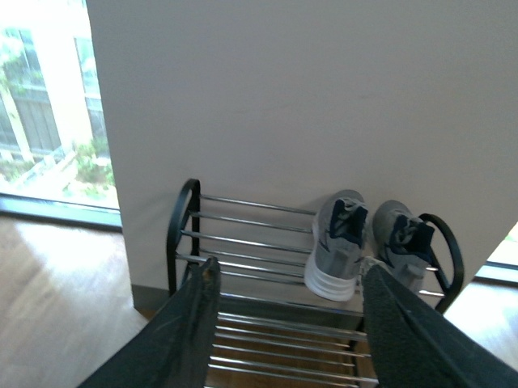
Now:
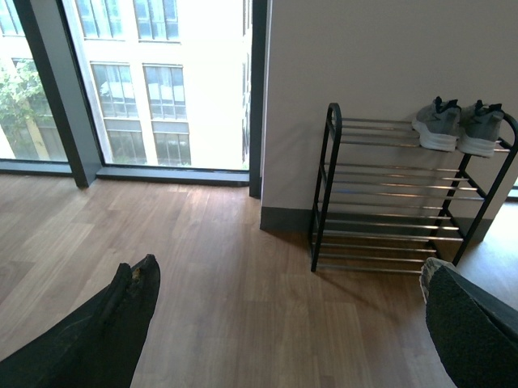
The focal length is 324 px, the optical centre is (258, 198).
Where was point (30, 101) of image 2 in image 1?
out of view
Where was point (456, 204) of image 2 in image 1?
hidden
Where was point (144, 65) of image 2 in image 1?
hidden
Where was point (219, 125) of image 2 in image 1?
hidden
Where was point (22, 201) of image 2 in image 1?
out of view
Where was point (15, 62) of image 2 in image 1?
out of view
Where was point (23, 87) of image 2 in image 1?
out of view
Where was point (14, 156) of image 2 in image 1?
out of view
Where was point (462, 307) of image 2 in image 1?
on the gripper
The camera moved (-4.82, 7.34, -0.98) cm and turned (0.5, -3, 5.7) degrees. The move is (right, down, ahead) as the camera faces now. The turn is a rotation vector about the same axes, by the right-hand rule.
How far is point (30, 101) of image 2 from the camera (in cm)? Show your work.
Same point in image 1: out of view, so can't triangulate
Depth ≈ 149.7 cm
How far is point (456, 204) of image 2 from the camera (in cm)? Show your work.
Same point in image 1: hidden, so can't triangulate
Depth ≈ 108.6 cm
